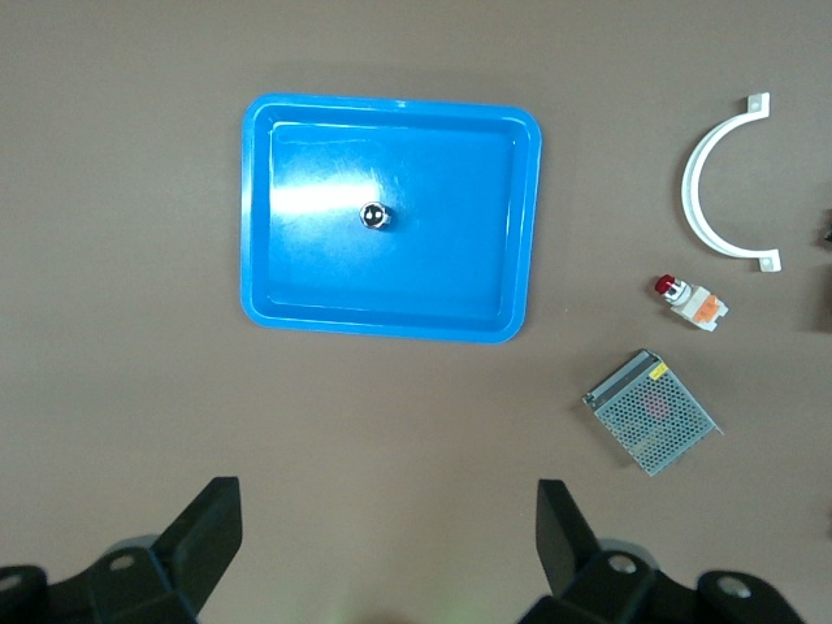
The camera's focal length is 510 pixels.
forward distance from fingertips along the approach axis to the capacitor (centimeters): 40.2
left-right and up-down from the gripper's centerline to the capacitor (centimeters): 4.0 left, 13.8 up
